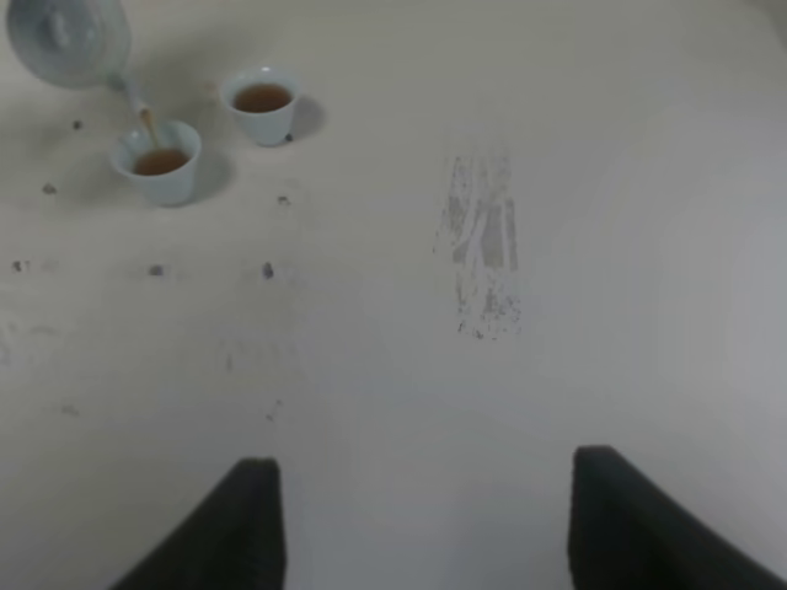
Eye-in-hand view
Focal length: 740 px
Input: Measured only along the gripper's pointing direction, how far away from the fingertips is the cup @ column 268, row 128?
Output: About 436 millimeters, forward only.
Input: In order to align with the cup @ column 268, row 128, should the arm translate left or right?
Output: Left!
